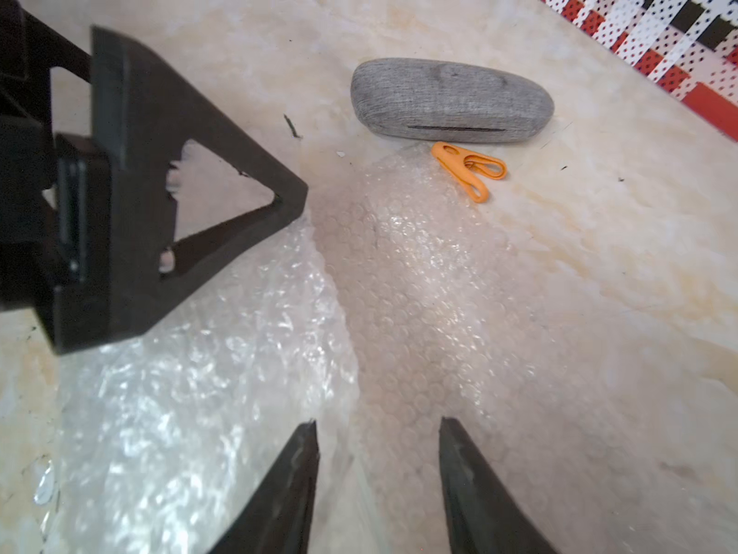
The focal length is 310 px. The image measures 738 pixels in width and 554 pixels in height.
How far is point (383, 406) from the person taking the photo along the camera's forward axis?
0.178m

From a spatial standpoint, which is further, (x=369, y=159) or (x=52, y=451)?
(x=369, y=159)

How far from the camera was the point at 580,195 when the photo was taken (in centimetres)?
24.6

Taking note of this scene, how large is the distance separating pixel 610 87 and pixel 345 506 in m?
0.409

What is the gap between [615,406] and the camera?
18.4cm

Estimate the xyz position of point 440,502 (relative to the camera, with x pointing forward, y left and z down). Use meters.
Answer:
(0.161, -0.037, 0.108)

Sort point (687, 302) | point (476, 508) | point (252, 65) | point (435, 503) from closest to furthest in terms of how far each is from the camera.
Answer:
point (476, 508)
point (435, 503)
point (687, 302)
point (252, 65)

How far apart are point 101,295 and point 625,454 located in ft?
0.815

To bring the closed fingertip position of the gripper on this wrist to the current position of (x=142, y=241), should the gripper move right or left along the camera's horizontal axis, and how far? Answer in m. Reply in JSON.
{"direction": "left", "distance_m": 0.059}

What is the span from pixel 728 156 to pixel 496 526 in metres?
0.399

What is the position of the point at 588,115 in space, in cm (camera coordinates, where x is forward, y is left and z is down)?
(28.5, -20.6, -14.1)

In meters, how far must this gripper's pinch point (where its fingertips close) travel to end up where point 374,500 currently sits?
0.086

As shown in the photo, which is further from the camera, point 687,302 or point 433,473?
point 687,302

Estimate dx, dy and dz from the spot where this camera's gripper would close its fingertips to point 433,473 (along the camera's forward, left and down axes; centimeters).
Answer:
(7.0, -3.2, 4.9)

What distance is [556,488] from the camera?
0.166 metres

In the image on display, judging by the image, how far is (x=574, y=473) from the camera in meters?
0.169

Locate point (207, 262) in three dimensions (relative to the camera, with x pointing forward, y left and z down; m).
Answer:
(0.103, 0.053, -0.005)

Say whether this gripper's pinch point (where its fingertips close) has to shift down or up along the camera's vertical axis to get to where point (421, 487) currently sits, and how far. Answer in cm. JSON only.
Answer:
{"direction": "down", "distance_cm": 5.4}

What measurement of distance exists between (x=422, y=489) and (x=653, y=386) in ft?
0.512

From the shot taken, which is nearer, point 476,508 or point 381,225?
point 476,508

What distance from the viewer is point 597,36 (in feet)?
1.210

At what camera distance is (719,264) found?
22.8cm

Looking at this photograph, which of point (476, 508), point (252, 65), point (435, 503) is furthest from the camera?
point (252, 65)

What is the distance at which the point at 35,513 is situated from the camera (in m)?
0.152

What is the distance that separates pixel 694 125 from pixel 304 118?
0.367 m

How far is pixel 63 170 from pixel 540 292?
236 mm

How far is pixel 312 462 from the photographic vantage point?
0.094 metres
